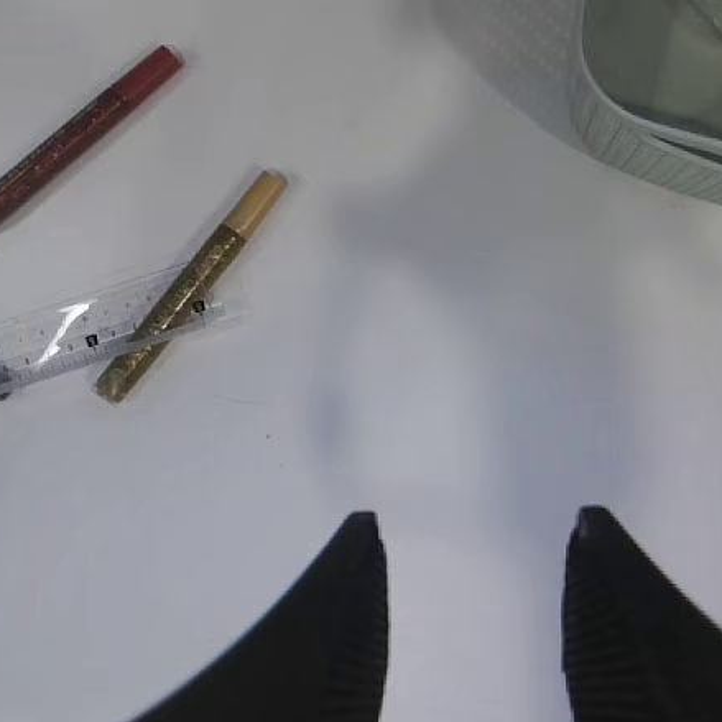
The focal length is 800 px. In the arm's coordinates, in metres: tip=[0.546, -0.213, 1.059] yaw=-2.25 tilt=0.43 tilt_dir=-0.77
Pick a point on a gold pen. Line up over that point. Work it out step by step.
Gold pen: pixel (222, 247)
Where the gripper would land: (440, 415)
Offset right in the picture: about -0.102 m
Offset up in the picture: about 0.081 m
Picture right, in the arm's axes = (cos(yaw), sin(yaw)) = (cos(-2.25), sin(-2.25)) = (-0.628, -0.778)
Picture up, in the arm's axes = (-sin(yaw), cos(yaw)) = (0.778, -0.628)
Move = offset right * picture right + offset up * picture up = -0.102 * (-0.628, -0.778) + 0.081 * (0.778, -0.628) = (0.127, 0.028) m
New position = tip + move = (0.546, -0.213) + (0.127, 0.028) = (0.673, -0.185) m
Distance to move = sqrt(0.127^2 + 0.028^2) = 0.130 m
Already lined up (within 0.02 m)? 0.130 >= 0.02, so no
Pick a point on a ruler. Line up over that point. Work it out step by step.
Ruler: pixel (87, 329)
Where the gripper would land: (440, 415)
Offset right in the picture: about -0.165 m
Offset up in the picture: about 0.042 m
Picture right, in the arm's axes = (cos(yaw), sin(yaw)) = (cos(-2.25), sin(-2.25)) = (-0.628, -0.778)
Picture up, in the arm's axes = (-sin(yaw), cos(yaw)) = (0.778, -0.628)
Move = offset right * picture right + offset up * picture up = -0.165 * (-0.628, -0.778) + 0.042 * (0.778, -0.628) = (0.136, 0.102) m
New position = tip + move = (0.546, -0.213) + (0.136, 0.102) = (0.682, -0.111) m
Distance to move = sqrt(0.136^2 + 0.102^2) = 0.170 m
Already lined up (within 0.02 m)? 0.170 >= 0.02, so no
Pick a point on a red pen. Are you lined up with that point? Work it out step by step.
Red pen: pixel (145, 78)
Where the gripper would land: (440, 415)
Offset right in the picture: about -0.139 m
Offset up in the picture: about 0.161 m
Picture right, in the arm's axes = (cos(yaw), sin(yaw)) = (cos(-2.25), sin(-2.25)) = (-0.628, -0.778)
Picture up, in the arm's axes = (-sin(yaw), cos(yaw)) = (0.778, -0.628)
Move = offset right * picture right + offset up * picture up = -0.139 * (-0.628, -0.778) + 0.161 * (0.778, -0.628) = (0.213, 0.007) m
New position = tip + move = (0.546, -0.213) + (0.213, 0.007) = (0.759, -0.206) m
Distance to move = sqrt(0.213^2 + 0.007^2) = 0.213 m
Lined up (within 0.02 m)? 0.213 >= 0.02, so no
